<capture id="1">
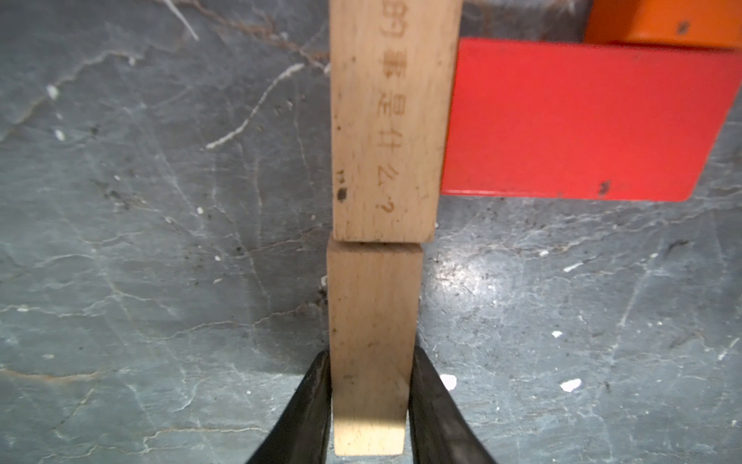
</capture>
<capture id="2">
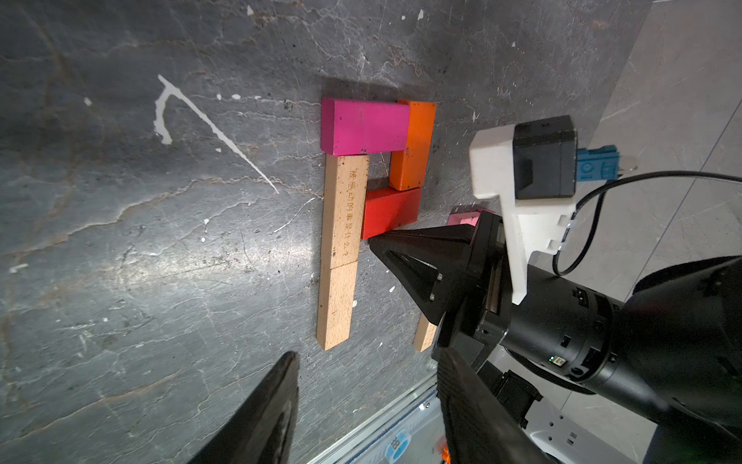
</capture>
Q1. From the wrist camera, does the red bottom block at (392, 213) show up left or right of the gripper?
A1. right

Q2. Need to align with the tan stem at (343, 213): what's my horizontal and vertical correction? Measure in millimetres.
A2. 18 mm left and 16 mm up

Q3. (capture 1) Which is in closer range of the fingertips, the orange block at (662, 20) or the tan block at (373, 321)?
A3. the tan block

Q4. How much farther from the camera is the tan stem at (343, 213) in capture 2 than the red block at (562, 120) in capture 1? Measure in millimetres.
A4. 117 mm

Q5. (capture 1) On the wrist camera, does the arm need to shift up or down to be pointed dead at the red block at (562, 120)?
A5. up

